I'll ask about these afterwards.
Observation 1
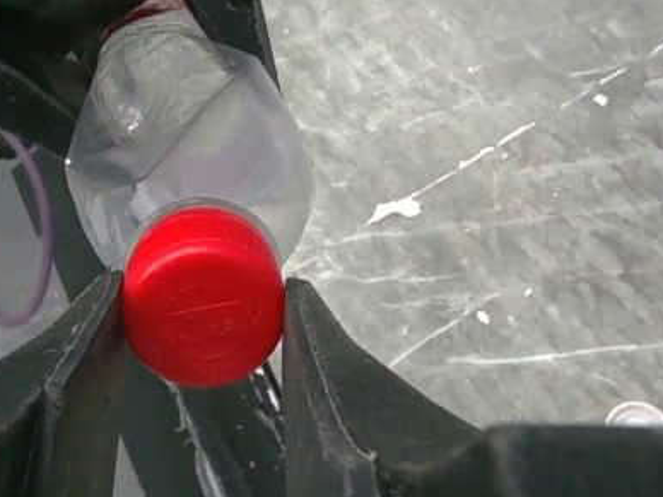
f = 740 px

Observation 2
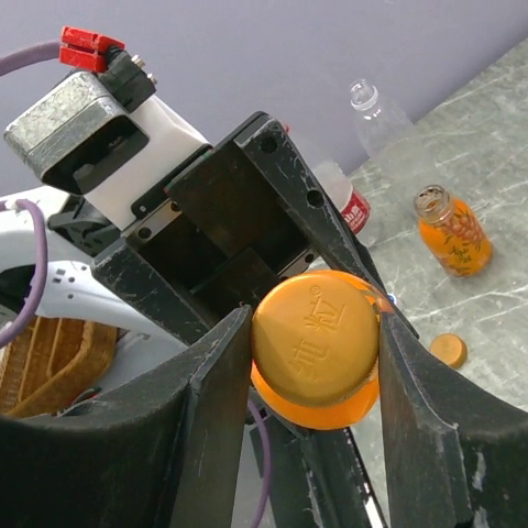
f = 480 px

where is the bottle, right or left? right
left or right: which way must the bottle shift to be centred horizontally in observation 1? right
